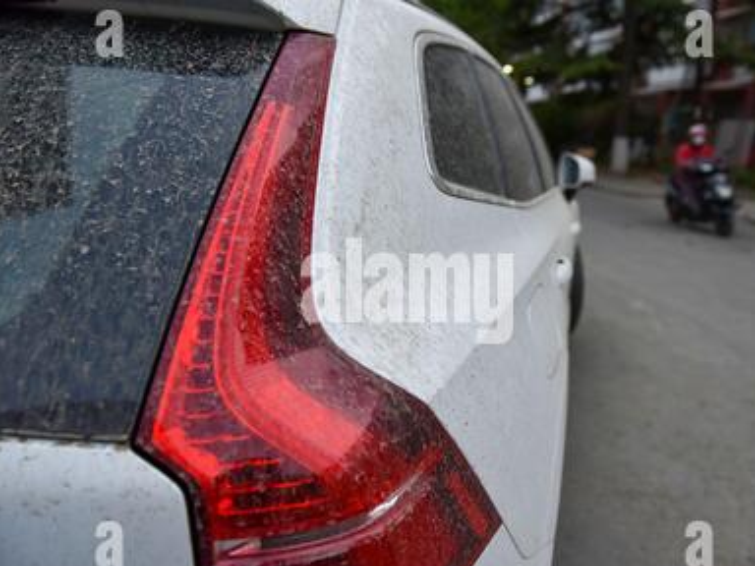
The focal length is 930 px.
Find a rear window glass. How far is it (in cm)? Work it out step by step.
Pixel: (459, 122)
Endpoints: (439, 46), (478, 189)
Apparent span = √((478 - 439)² + (189 - 46)²) = 148 px
Actual span ≈ 42.1 cm
Depth = focal length × actual span / apparent span = 930 × 42.1 / 148 = 264.5 cm
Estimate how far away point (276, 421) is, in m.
1.667
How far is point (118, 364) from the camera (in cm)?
166.3
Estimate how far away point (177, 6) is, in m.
1.936
